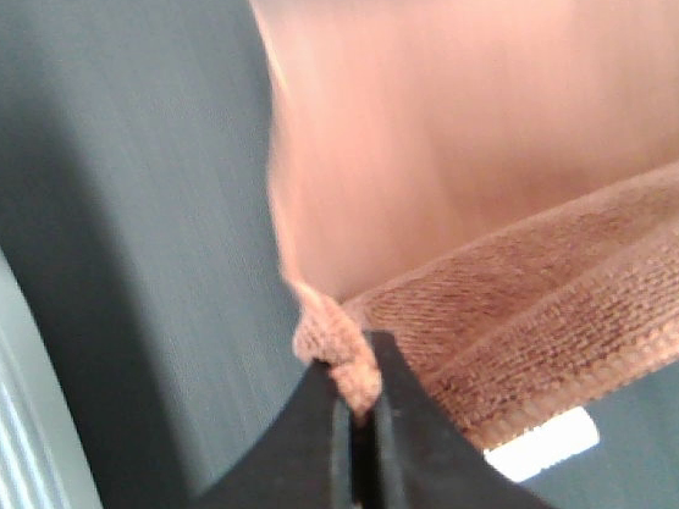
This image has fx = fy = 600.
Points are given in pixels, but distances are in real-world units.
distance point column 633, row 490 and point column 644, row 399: 3.7 centimeters or so.
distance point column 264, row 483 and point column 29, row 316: 24.9 centimeters or so.
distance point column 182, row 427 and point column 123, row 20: 20.3 centimeters or so.
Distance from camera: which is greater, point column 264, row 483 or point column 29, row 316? Farther: point column 29, row 316
